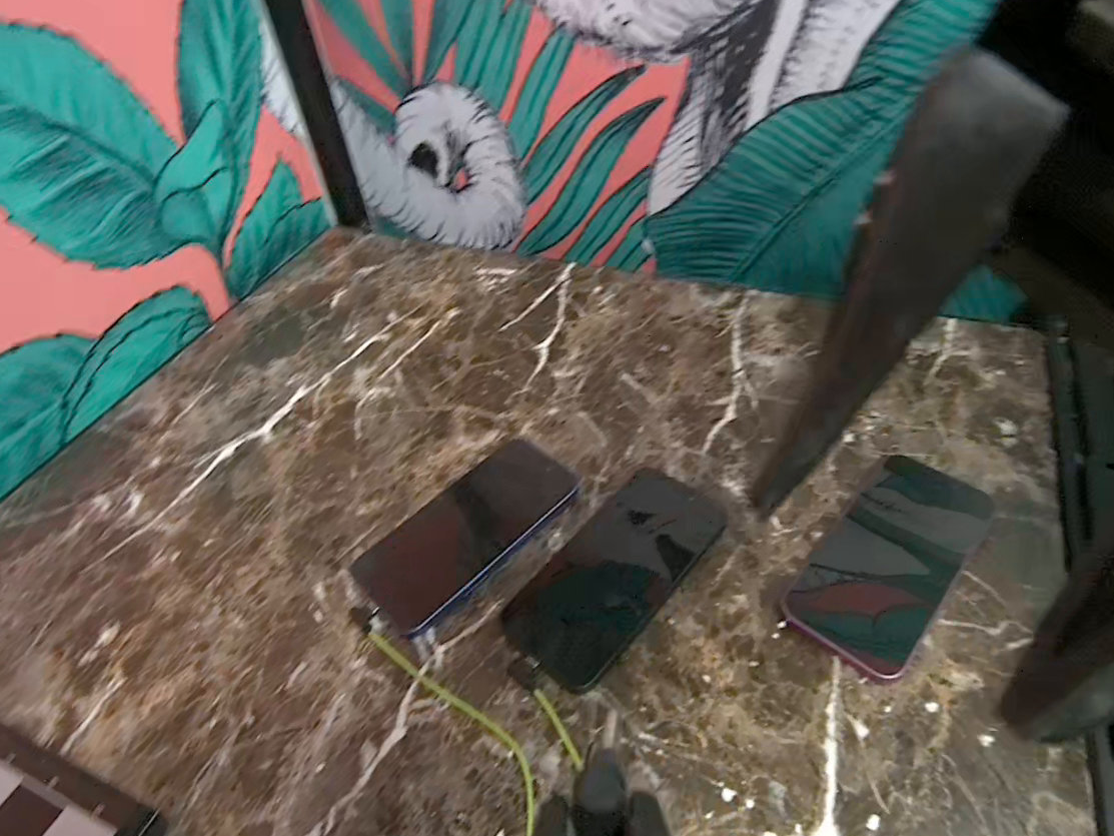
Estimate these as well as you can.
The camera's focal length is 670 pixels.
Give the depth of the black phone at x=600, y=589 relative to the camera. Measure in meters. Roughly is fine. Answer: 0.40
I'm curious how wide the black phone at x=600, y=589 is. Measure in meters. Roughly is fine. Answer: 0.07
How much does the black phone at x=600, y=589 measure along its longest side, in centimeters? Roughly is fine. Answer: 15
